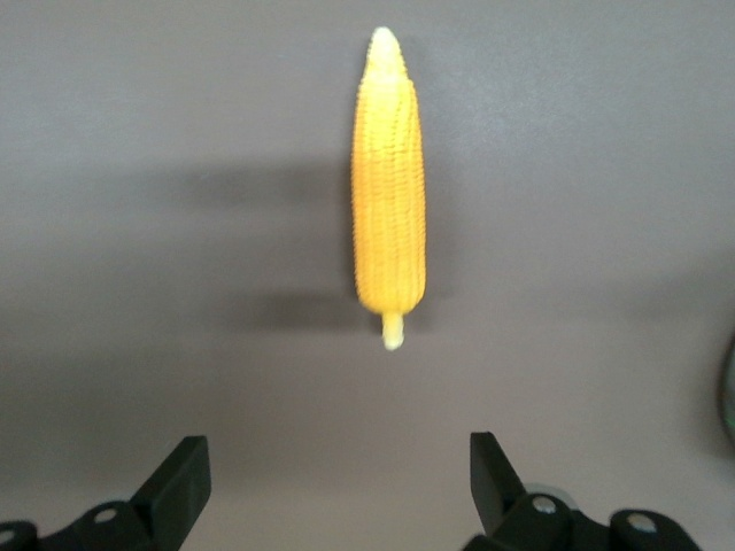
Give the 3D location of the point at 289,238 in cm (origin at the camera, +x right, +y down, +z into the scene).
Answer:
(-6.0, -2.9, 33.1)

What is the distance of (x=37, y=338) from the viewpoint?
14.32 inches

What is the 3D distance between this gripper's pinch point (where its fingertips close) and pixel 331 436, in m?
0.23

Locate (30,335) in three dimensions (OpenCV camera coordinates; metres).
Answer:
(-0.281, 0.048, 0.363)

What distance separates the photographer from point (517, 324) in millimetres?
344

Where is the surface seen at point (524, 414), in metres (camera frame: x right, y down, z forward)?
(0.127, 0.114, 0.366)

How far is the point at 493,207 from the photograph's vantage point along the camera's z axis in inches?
12.56

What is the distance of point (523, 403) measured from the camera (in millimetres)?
363

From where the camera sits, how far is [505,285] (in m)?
0.34

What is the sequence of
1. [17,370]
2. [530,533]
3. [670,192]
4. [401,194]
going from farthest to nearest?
[17,370] → [670,192] → [401,194] → [530,533]

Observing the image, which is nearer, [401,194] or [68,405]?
[401,194]

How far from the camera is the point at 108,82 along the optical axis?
0.997ft

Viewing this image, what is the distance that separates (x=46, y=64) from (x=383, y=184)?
0.810 feet

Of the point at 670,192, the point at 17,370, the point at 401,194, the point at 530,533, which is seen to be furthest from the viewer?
the point at 17,370

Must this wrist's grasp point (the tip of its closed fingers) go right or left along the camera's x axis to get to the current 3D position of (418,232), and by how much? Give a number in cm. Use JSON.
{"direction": "right", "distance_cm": 4.3}

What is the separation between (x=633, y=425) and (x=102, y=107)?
47.6cm

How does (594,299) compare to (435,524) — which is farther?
(435,524)

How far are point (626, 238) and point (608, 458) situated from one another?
7.57 inches

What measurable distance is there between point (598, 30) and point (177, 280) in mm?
343

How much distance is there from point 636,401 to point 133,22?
466 mm

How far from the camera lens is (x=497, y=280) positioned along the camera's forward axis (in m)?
0.33

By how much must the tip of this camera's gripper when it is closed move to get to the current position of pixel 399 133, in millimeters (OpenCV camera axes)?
(29, -149, 111)

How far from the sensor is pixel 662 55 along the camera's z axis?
11.23 inches

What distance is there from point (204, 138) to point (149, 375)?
201mm

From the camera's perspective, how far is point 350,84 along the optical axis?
0.980 ft

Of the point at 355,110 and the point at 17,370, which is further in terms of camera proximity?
the point at 17,370

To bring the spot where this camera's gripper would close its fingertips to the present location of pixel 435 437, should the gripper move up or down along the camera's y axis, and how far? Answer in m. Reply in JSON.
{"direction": "down", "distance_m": 0.076}
